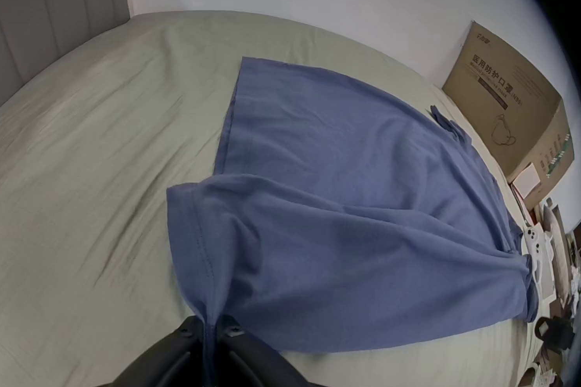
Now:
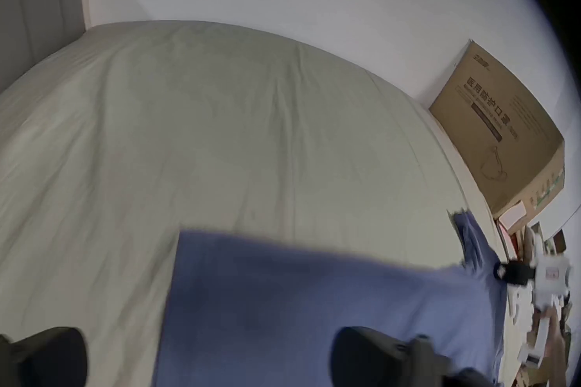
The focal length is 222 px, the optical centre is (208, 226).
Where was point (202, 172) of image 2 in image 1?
[243, 73]
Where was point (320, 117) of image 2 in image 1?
[327, 64]
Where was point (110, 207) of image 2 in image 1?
[182, 82]
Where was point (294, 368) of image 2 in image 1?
[321, 160]
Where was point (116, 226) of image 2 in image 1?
[187, 89]
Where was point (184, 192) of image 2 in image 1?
[232, 79]
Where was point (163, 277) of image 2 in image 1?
[221, 106]
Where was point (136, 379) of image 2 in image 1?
[199, 150]
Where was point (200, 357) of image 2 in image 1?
[249, 140]
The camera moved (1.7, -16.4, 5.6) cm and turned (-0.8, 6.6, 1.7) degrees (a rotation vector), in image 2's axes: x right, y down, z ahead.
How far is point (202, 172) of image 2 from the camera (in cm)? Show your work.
Same point in image 1: (243, 73)
Lens distortion: too large to triangulate
Depth by eye ~ 20.2 cm
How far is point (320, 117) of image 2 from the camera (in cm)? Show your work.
Same point in image 1: (327, 64)
Lens distortion: too large to triangulate
Depth by eye ~ 28.3 cm
